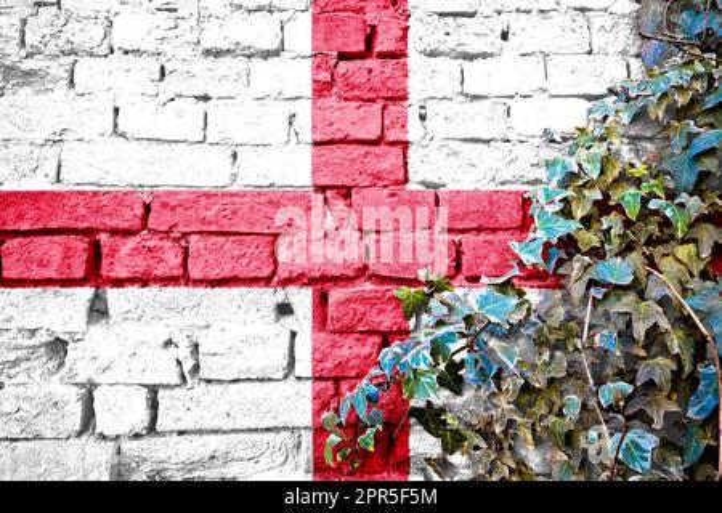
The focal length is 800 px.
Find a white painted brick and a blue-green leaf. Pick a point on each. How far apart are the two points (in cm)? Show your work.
White painted brick: pixel (215, 457), depth ≈ 118.4 cm
Blue-green leaf: pixel (636, 449), depth ≈ 110.3 cm
Gap in the image plane ≈ 59.2 cm
Depth gap = 118.4 − 110.3 = 8.1 cm
Straight-line distance = √(gap in the image plane² + depth gap²) = √(59.2² + 8.1²) = 59.8 cm
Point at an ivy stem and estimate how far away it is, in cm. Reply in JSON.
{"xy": [589, 369], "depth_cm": 116.4}
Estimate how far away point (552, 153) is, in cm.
123.0
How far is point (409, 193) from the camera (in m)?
1.210
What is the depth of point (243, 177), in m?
1.208
